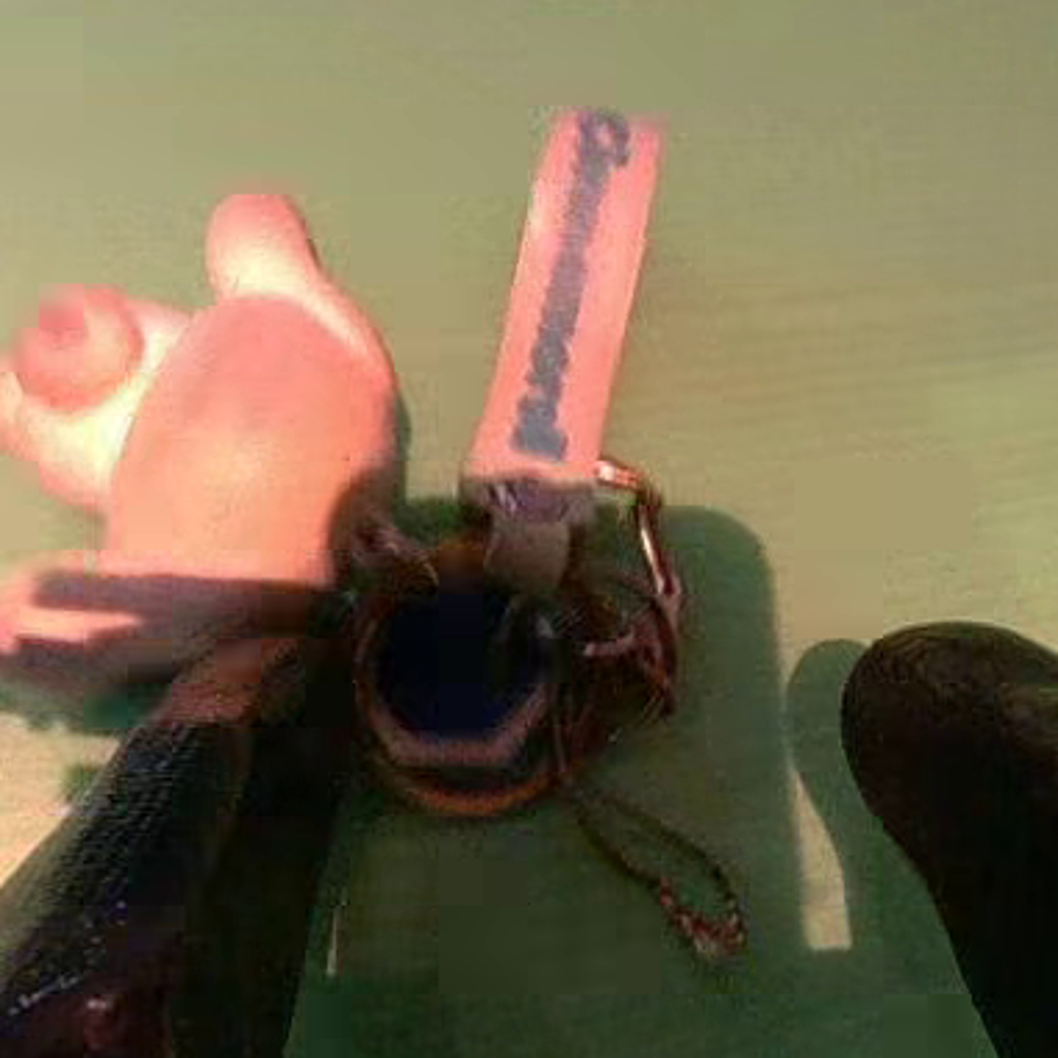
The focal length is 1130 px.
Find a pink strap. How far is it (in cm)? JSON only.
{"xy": [565, 290], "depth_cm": 11.8}
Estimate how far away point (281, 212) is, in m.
0.112
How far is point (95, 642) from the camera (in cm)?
9.5
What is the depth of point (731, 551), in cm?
12.6
